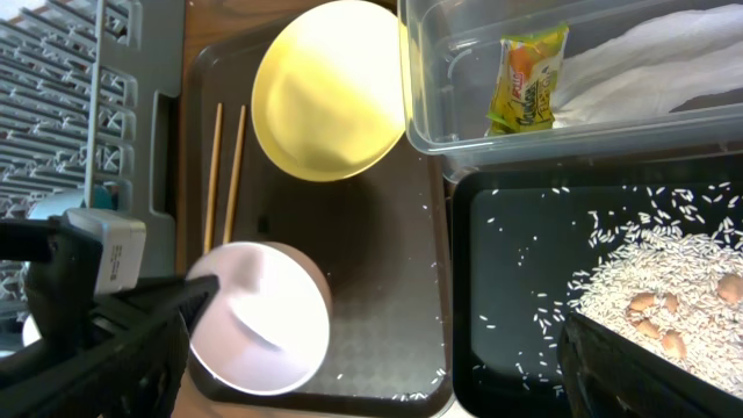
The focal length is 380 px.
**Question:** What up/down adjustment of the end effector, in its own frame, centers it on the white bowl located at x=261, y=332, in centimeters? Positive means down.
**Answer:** 15.6

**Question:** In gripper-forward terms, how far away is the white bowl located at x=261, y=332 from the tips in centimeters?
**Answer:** 17.1

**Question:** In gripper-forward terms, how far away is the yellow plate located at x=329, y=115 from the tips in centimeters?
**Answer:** 32.0

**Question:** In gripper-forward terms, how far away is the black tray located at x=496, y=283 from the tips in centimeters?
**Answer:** 19.0

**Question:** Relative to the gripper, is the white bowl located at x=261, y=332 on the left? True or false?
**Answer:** True.

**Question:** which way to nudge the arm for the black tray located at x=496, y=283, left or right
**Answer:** right

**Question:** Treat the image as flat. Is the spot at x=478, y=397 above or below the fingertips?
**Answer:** Below.

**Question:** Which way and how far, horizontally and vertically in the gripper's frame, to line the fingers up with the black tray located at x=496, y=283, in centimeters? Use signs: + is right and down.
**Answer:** 10.6, 11.9

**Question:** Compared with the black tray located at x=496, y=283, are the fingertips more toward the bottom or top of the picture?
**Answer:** Bottom.

